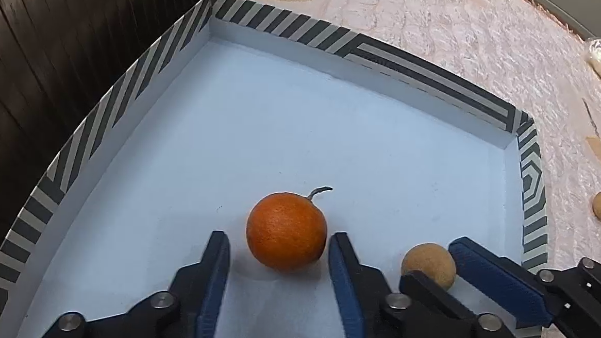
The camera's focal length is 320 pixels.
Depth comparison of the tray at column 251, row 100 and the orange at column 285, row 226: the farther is the tray.
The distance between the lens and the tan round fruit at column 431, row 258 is 12 cm.
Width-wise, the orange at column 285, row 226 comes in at 3 cm.
